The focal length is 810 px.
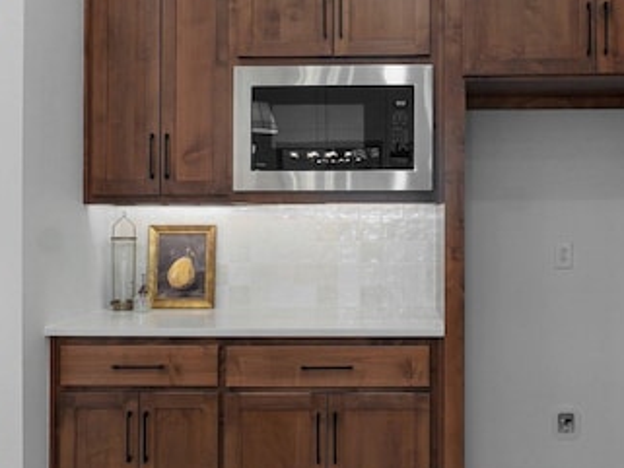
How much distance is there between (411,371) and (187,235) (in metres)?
1.29

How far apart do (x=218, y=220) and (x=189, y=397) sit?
94cm

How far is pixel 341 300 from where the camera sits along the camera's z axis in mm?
3699

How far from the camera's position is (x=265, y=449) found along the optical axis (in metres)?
3.10

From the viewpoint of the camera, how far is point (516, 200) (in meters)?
3.64

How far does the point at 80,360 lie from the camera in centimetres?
317

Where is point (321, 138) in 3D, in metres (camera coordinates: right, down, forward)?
(0.04, -0.38, 3.26)

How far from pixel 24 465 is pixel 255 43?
1.79m

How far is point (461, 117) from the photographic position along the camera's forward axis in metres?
3.00

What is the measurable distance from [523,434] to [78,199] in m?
2.22

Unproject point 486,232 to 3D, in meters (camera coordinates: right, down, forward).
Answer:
(0.80, -0.01, 3.66)

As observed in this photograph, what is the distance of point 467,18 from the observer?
3.01 meters

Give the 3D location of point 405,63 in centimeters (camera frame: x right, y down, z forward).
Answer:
(38, -69, 322)

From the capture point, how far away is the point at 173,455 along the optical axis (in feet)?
10.3

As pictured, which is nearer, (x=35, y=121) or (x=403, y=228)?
(x=35, y=121)

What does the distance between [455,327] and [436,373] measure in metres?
0.19

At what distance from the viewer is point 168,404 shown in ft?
10.3

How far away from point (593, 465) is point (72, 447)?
224 centimetres

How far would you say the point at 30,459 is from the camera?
304cm

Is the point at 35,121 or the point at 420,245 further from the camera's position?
the point at 420,245
